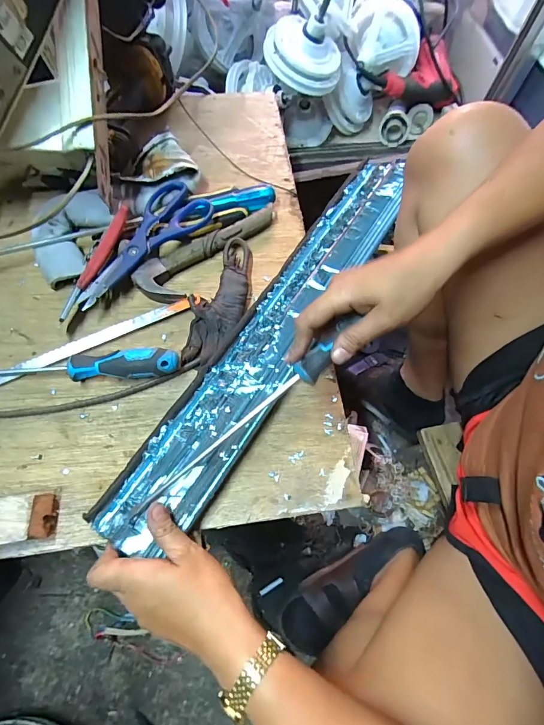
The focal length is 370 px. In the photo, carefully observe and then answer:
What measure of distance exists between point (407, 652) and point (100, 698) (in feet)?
1.691

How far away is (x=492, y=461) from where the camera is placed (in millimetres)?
359

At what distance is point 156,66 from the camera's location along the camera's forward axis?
0.523 meters

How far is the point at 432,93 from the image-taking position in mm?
788

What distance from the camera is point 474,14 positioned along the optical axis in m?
0.858

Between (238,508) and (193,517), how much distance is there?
47mm

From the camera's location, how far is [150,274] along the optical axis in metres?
0.438

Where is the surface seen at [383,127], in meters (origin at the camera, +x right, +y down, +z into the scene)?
(0.228, -0.481, 0.760)

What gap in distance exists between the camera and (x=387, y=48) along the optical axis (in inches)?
28.93

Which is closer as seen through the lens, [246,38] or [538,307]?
[538,307]

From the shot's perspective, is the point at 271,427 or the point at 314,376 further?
the point at 271,427

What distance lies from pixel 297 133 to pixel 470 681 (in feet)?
2.917

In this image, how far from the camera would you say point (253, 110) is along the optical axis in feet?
1.939

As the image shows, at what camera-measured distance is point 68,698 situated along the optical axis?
56.0 cm

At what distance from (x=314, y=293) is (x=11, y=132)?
37.1 centimetres

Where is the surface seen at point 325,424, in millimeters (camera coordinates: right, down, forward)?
(58, 67, 399)

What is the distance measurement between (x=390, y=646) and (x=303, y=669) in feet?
0.386

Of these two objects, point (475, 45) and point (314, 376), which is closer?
point (314, 376)

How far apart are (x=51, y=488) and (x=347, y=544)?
18.80 inches

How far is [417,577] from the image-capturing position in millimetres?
401

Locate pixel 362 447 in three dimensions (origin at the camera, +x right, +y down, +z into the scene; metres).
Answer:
(0.163, 0.153, 0.669)

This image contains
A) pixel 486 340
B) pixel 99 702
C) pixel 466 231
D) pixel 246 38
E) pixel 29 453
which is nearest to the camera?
pixel 466 231

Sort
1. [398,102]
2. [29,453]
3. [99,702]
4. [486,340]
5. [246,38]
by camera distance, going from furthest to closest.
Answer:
[398,102]
[246,38]
[99,702]
[486,340]
[29,453]
